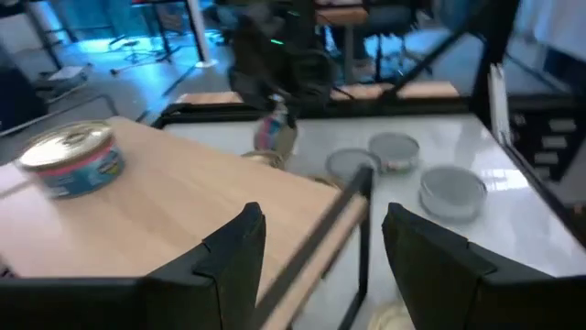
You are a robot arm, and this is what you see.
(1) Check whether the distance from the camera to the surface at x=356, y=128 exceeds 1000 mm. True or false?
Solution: False.
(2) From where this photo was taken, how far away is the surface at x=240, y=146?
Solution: 628 mm.
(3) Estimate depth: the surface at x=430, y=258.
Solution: 73 mm.
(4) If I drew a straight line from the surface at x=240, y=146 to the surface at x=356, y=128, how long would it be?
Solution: 250 mm.
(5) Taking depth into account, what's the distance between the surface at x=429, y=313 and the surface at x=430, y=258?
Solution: 14 mm.
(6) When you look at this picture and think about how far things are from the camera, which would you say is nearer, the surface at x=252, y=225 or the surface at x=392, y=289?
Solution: The surface at x=252, y=225.
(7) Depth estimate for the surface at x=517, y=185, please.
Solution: 461 mm.
